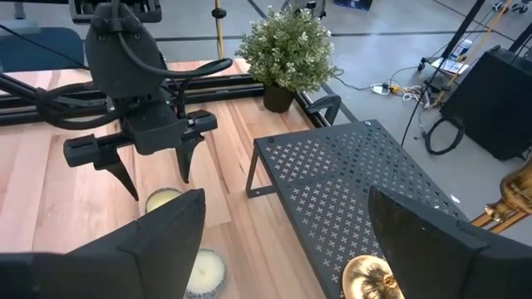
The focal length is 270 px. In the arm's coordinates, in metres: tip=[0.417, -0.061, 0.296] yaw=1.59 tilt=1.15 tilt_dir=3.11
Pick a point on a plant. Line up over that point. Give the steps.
Plant: at (287, 48)
Going straight down, the gripper lands: below the image
Offset right in the image ≈ 0.047 m
Offset up in the image ≈ 0.424 m
Image right, in the arm's axes = (cos(yaw), sin(yaw)) = (cos(1.59), sin(1.59)) = (-0.019, 1.000)
Image up, in the arm's axes = (-sin(yaw), cos(yaw)) = (-1.000, -0.019)
Move = offset right × image right + offset up × image up = 0.047 × (-0.019, 1.000) + 0.424 × (-1.000, -0.019) = (-0.425, 0.039) m
Target = tip + move = (0.417, -0.061) + (-0.425, 0.039) = (-0.008, -0.022) m
Distance to move = √((-0.425)² + 0.039²) = 0.427 m
Lined up to begin with (within 0.02 m)? 0.427 ≥ 0.02, so no
